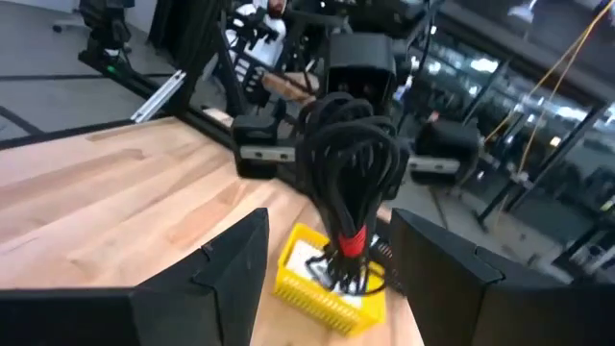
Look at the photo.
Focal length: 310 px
(1) Range to the spot at (19, 41) (cm)? Just the number.
Solution: 258.7
(2) What's the front-to-back distance from the spot at (410, 219) to the spot at (554, 61), relative to the camera (cm)? Just the number.
Solution: 351.4
(3) Which has more distance from the camera: the spot at (144, 252) or the spot at (505, 269)?
Solution: spot at (144, 252)
(4) i need the depth for the spot at (44, 192)
In cm, please. Just the number.
Solution: 38.4
(5) What's the spatial distance between the spot at (277, 243) and the spot at (144, 252) (cm)? Just the number.
Solution: 20.1
(6) Can you tell how far the spot at (277, 243) is from the camera (cm)? Just the number.
Solution: 51.2
